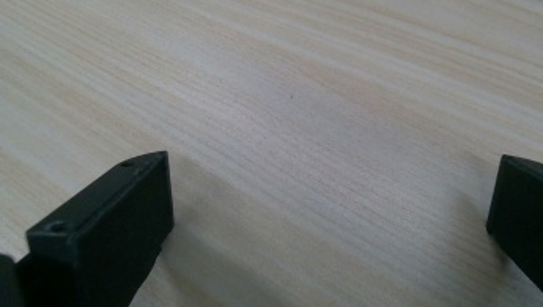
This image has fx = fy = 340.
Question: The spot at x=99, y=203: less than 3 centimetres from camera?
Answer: no

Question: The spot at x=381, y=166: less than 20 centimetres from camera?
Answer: yes

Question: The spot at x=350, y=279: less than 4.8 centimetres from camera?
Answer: no

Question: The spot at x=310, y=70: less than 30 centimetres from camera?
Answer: yes

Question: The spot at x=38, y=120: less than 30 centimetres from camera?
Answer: yes

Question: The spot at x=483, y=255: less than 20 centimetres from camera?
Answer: yes

